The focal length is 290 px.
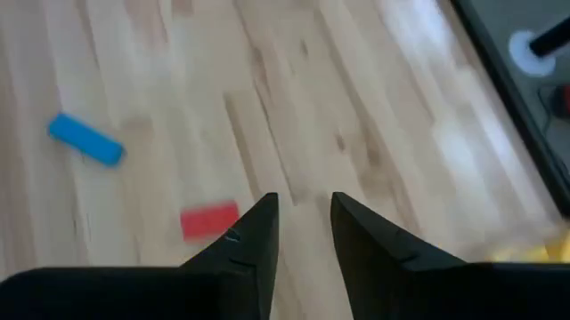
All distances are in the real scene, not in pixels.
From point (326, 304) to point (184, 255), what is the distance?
16.4 cm

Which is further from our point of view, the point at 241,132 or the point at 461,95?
the point at 461,95

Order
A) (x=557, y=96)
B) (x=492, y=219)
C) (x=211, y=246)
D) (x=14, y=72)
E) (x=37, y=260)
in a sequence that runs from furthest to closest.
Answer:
1. (x=557, y=96)
2. (x=492, y=219)
3. (x=14, y=72)
4. (x=37, y=260)
5. (x=211, y=246)

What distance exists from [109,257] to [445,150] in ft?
1.416

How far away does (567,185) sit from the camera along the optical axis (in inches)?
15.86

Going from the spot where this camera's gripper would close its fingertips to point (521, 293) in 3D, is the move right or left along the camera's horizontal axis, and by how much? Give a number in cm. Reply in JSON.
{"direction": "right", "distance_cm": 1.9}

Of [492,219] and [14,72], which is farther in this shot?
[492,219]

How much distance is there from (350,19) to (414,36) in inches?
4.13

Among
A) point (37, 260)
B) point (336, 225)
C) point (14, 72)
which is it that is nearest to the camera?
point (336, 225)

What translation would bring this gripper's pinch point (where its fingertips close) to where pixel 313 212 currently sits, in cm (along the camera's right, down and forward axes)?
(2.4, 4.5, 23.5)

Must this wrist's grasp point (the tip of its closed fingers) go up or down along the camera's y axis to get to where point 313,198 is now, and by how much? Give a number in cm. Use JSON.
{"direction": "down", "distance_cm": 3.0}

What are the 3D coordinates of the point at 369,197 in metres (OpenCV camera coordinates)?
(0.106, 0.049, 0.362)

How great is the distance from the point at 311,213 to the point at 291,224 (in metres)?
0.027

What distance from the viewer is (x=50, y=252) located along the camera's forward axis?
0.940 feet

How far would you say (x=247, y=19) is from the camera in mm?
399

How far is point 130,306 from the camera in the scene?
0.114ft

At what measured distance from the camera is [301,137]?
0.367 meters

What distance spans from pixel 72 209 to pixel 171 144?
12.0 cm

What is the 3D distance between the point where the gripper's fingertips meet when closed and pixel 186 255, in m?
0.245

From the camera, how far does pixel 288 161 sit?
0.356 meters

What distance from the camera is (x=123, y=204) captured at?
31.0cm

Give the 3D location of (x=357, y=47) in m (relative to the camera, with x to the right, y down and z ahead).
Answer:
(0.107, -0.161, 0.420)

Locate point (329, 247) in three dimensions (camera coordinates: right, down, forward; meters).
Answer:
(0.053, 0.104, 0.337)

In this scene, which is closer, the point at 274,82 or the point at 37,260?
the point at 37,260

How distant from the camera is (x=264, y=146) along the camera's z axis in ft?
1.166

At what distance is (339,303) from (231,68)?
0.314m

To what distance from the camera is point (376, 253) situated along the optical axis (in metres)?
0.069
